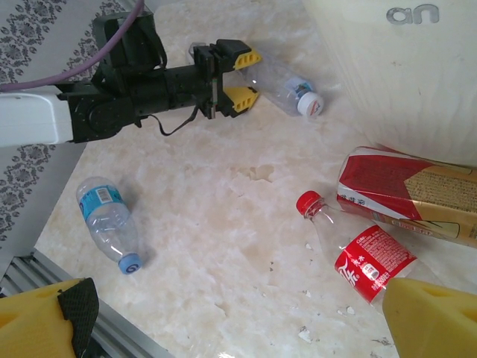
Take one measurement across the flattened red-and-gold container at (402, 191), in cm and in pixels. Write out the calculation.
Physical span ≈ 6.7 cm
Edges: (404, 227), (419, 158)
Apparent span = √((419 - 404)² + (227 - 158)²) = 71 px
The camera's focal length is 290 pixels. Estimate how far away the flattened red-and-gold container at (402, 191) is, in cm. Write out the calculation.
Depth = focal length · physical span / apparent span = 290 · 6.7 / 71 = 27.4 cm
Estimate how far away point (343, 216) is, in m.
0.31
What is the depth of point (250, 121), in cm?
47.9
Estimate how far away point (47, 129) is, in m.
0.31
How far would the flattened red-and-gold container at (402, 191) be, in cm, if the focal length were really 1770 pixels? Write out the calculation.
Depth = focal length · physical span / apparent span = 1770 · 6.7 / 71 = 167.0 cm
